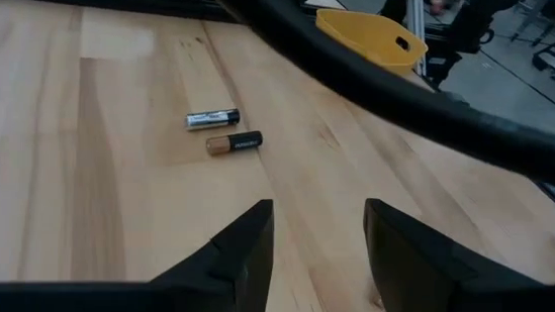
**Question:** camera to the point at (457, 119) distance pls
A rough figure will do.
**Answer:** 2 in

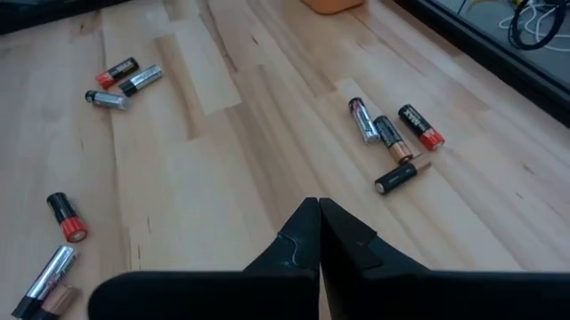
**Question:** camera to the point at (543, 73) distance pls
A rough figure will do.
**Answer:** 11 in

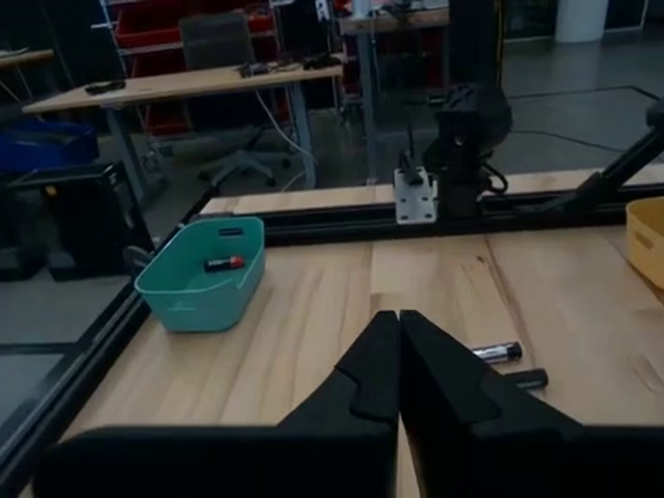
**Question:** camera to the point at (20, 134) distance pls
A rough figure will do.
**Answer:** 119 in

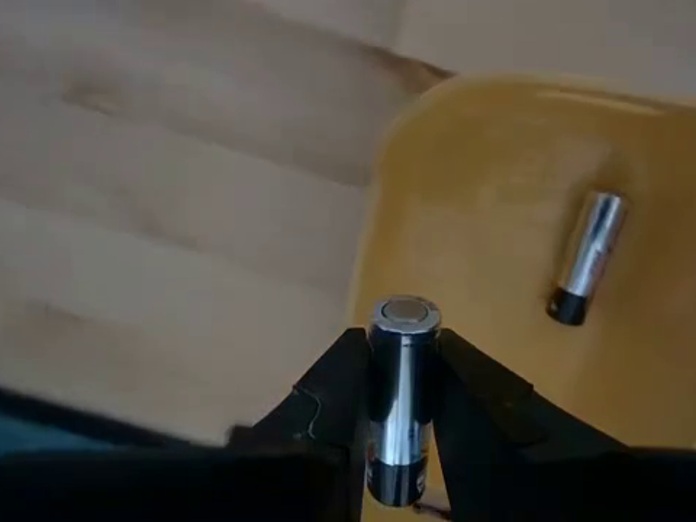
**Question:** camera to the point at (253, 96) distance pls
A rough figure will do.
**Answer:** 6 in

